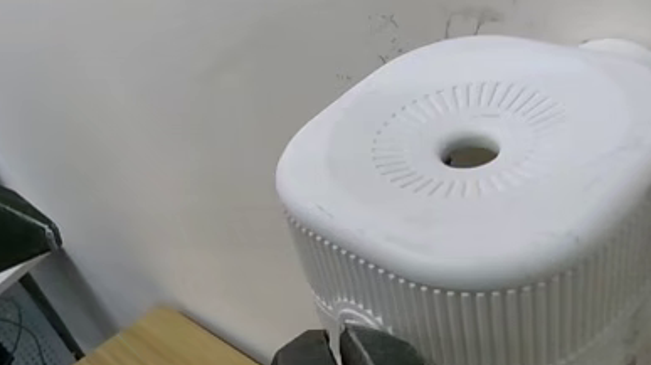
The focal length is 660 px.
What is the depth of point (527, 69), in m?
0.105
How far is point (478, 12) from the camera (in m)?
0.146
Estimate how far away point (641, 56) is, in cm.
12.0
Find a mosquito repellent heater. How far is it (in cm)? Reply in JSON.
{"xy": [480, 199], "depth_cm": 8.7}
